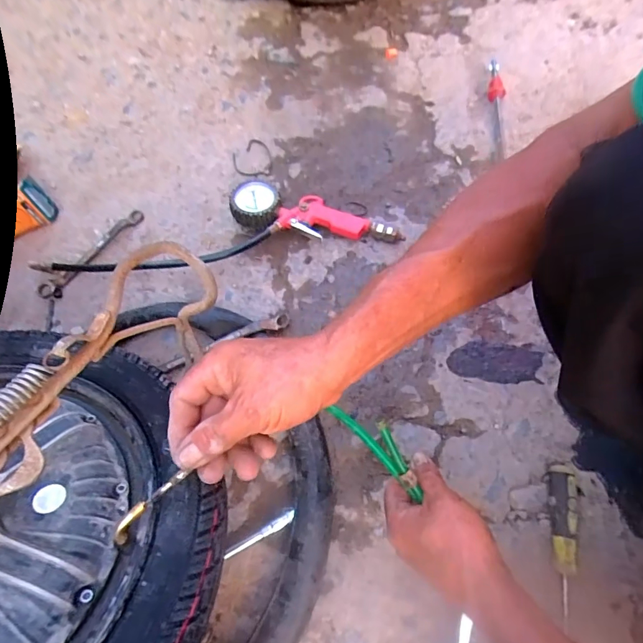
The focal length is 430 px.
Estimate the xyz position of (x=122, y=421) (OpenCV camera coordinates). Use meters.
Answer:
(-0.163, 0.082, 0.349)

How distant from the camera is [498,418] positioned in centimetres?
50.2

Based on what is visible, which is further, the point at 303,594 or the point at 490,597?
the point at 303,594

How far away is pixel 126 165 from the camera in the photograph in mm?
695

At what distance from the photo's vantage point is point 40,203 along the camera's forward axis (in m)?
0.63

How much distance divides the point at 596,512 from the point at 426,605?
20.7cm

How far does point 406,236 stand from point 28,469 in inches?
19.88

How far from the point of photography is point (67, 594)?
25.4 centimetres

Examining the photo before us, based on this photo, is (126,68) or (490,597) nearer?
(490,597)

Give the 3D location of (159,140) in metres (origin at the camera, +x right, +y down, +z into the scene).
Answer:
(-0.271, -0.304, 0.714)

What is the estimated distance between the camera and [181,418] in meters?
0.30

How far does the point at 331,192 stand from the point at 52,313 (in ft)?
1.43

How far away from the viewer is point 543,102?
27.51 inches

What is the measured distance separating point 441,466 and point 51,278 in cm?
57.7

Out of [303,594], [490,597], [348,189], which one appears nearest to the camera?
[490,597]

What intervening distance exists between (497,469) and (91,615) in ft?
1.31

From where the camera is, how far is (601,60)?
2.380ft

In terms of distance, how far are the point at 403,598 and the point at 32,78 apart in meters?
1.02

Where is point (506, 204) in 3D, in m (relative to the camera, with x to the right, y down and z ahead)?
(0.130, -0.082, 0.301)

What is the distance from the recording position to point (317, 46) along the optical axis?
0.78 m

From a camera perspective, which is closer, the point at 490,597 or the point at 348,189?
the point at 490,597

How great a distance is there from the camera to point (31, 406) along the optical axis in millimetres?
257

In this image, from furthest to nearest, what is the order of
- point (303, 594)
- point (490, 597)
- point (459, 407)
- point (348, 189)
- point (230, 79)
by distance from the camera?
point (230, 79) > point (348, 189) > point (459, 407) > point (303, 594) > point (490, 597)
